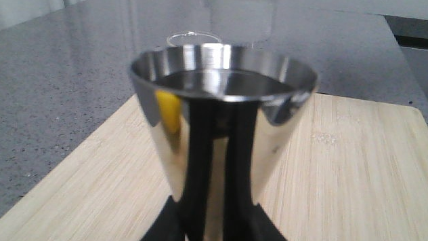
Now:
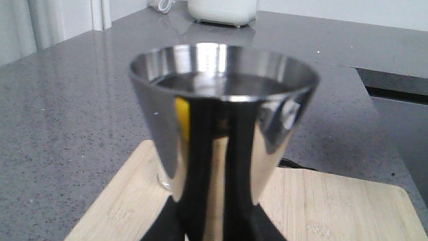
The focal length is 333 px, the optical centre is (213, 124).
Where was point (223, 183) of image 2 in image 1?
moved
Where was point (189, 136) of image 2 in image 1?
moved
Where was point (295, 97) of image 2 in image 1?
moved
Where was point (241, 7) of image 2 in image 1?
out of view
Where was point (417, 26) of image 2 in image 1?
out of view
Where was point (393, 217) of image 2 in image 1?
[403, 130]
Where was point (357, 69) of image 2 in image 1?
[385, 17]
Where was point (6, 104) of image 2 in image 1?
[36, 48]
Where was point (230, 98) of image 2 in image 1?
moved
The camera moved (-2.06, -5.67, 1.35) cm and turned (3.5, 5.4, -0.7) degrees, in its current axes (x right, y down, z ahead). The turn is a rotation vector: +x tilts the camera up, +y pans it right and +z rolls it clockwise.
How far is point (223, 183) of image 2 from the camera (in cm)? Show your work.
Same point in image 1: it moved, so can't triangulate
Depth ≈ 7.8 cm
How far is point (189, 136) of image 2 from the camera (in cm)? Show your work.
Same point in image 1: it moved, so can't triangulate
Depth ≈ 7.1 cm
